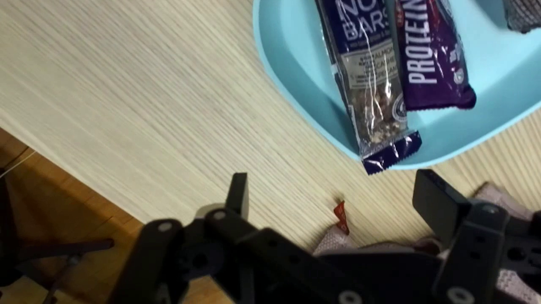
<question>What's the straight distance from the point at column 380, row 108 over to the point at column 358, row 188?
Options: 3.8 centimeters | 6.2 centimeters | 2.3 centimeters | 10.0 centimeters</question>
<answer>10.0 centimeters</answer>
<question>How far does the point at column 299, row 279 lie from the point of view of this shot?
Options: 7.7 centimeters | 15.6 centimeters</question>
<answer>7.7 centimeters</answer>
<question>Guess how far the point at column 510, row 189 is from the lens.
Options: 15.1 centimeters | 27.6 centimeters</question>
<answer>27.6 centimeters</answer>
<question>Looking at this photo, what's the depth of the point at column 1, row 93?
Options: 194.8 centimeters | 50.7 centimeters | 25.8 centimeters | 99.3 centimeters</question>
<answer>25.8 centimeters</answer>
